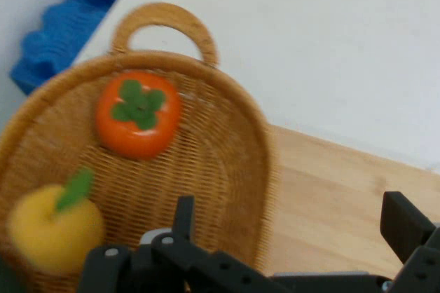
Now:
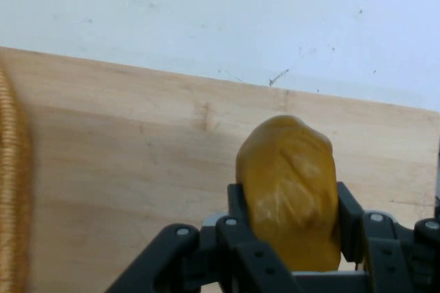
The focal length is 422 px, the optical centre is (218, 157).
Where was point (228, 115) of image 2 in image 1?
[398, 188]
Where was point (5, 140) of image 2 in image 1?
[272, 177]
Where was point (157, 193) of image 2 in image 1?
[339, 237]
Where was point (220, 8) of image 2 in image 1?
[390, 108]
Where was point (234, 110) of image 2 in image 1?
[402, 185]
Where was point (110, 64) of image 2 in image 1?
[310, 136]
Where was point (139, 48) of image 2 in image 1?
[327, 127]
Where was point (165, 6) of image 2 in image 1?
[348, 101]
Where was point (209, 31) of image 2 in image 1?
[381, 123]
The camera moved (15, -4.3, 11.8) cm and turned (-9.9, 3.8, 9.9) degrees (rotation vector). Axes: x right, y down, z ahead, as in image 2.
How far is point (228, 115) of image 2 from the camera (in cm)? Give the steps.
In image 1: (398, 188)
Lens distortion: small
Without the rotation = (398, 188) rotated by (9.9, -3.8, -9.9) degrees = (364, 87)
Parallax in x = 364 - 228 = 136 px
Pixels from centre = 364 - 218 = 146 px
Depth = (focal length · move right - pixels from centre · move ahead) / parallax = (422 · 15 - 146 · 11.8) / 136 = (6330 - 1722.8) / 136 = 4607.2 / 136 = 33.9 cm
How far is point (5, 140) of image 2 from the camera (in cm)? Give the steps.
In image 1: (272, 177)
Lens distortion: small
Without the rotation = (272, 177) rotated by (9.9, -3.8, -9.9) degrees = (240, 97)
Parallax in x = 240 - 5 = 235 px
Pixels from centre = 240 - 218 = 22 px
Depth = (focal length · move right - pixels from centre · move ahead) / parallax = (422 · 15 - 22 · 11.8) / 235 = (6330 - 259.6) / 235 = 6070.4 / 235 = 25.8 cm
